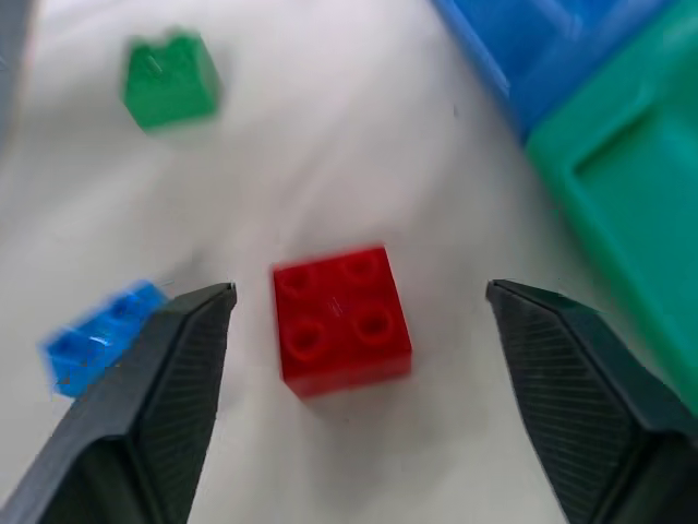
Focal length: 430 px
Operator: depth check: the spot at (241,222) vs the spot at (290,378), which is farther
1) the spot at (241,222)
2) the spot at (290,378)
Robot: 1)
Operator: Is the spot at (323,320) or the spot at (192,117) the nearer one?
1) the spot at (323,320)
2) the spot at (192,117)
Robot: 1)
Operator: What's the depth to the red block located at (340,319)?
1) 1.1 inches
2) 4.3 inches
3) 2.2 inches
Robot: 2)
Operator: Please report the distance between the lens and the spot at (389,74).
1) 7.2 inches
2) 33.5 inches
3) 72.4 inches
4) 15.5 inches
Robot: 1)
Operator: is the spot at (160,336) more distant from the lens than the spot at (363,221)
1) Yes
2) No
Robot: 2)
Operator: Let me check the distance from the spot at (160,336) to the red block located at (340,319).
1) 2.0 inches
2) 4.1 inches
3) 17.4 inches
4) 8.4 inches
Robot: 1)
